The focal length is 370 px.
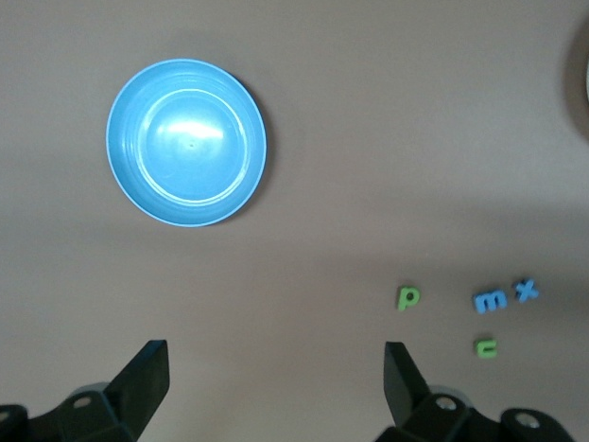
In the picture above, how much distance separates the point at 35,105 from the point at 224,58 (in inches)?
10.11

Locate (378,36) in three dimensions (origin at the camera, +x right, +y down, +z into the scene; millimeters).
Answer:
(99, -217, 429)

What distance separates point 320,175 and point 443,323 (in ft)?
0.84

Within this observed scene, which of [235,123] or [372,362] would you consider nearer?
[235,123]

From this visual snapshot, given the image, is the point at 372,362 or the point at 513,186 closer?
the point at 513,186

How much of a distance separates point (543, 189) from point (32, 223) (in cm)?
67.2

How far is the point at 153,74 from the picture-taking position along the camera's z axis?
17.21 inches

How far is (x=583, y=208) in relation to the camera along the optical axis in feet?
1.46

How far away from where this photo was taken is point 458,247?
46.5cm

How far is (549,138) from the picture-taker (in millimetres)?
433

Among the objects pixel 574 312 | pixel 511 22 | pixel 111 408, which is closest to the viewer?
pixel 111 408

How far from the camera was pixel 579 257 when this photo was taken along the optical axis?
455 millimetres

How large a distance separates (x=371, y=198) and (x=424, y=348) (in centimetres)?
22.0

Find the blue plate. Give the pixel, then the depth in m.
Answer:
[186,142], 0.460 m

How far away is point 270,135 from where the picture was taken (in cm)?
45.8

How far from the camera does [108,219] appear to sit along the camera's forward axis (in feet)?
1.62

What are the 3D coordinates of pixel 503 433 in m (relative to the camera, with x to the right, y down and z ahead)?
(0.056, 0.057, 0.096)

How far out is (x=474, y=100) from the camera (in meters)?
0.43
